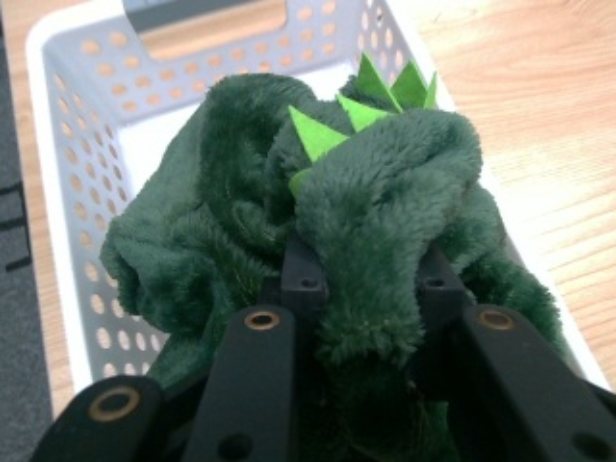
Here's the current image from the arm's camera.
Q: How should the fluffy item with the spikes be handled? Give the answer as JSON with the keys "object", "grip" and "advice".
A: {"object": "fluffy green item with spikes", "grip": "gentle but firm pinch on a thick fold", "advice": "Lift it slowly, avoid pulling on the spikes, and keep the loose fabric from snagging on the basket."}
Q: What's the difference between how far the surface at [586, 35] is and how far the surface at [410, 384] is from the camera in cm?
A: It's 20.1 centimeters farther away.
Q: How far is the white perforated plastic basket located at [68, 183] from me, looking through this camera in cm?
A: It's roughly 17.7 centimeters from the lens.
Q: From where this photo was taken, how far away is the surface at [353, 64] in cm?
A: Estimated at 26.6 centimeters.
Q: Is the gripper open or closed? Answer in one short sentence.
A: The gripper is partly open, with fabric between its fingers.
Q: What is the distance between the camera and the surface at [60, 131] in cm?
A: Around 18.5 centimeters.
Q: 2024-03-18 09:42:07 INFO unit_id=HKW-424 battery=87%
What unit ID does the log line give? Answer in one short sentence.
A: The unit ID is HKW-424.
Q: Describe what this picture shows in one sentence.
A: A black gripper has its fingers on either side of a fold of fluffy dark green fabric with bright green spikes, which lies in a white plastic basket with holes on a wood-grain surface.
